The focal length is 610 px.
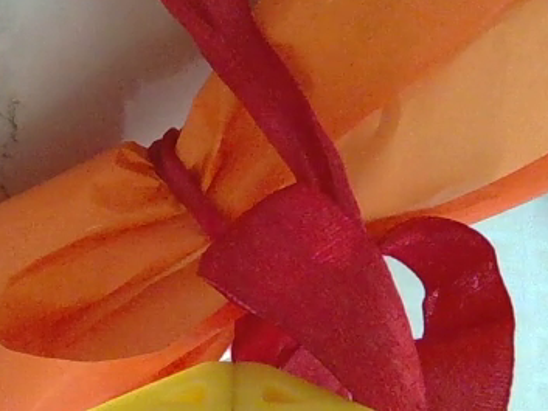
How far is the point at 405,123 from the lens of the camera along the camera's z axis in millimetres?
111

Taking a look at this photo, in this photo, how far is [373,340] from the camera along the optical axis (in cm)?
8.8

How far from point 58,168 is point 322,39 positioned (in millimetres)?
89

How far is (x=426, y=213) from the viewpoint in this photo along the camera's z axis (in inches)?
5.29

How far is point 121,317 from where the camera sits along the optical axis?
116mm

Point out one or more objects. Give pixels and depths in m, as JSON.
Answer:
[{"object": "ribbon", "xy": [311, 279], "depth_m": 0.092}]

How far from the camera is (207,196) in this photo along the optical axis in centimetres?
11.6

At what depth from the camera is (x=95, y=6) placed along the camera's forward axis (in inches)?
4.66

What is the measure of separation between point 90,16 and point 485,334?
0.101m

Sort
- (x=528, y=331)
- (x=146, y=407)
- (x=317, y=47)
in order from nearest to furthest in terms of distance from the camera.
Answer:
(x=146, y=407)
(x=317, y=47)
(x=528, y=331)

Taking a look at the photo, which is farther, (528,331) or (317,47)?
(528,331)

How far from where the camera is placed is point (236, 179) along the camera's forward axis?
0.114 meters

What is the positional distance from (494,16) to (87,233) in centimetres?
8.2

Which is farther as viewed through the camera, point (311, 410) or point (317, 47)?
point (317, 47)

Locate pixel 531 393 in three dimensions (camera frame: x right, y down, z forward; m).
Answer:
(0.271, 0.199, 0.660)

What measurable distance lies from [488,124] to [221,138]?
49mm

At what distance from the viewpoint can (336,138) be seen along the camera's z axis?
11.2cm

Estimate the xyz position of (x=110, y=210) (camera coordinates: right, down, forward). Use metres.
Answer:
(-0.032, 0.001, 0.117)
